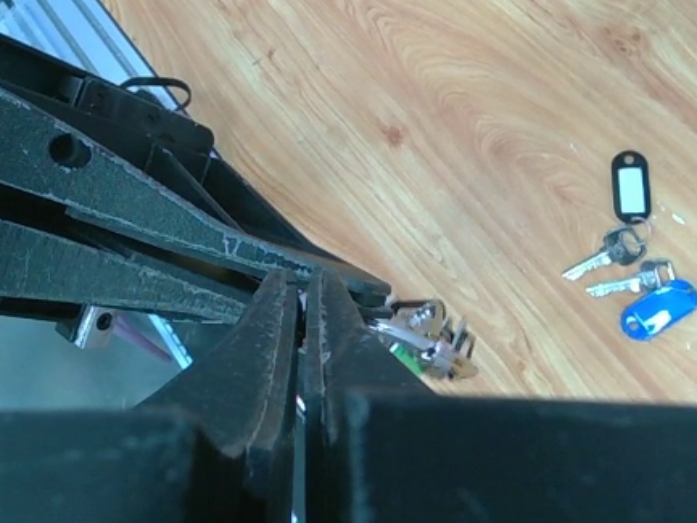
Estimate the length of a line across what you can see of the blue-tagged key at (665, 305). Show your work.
Real span ≈ 4.9 cm
Endpoints: (624, 331), (694, 288)
Apparent span = sqrt((694 - 624)^2 + (331 - 288)^2) = 82 px
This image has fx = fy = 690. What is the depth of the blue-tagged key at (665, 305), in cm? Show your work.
Depth = focal length * real span / apparent span = 690 * 4.9 / 82 = 41.2 cm
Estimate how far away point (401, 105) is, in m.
0.52
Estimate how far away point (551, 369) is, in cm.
45.1
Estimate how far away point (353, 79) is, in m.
0.54
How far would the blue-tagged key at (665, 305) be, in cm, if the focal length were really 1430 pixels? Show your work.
Depth = focal length * real span / apparent span = 1430 * 4.9 / 82 = 85.5 cm
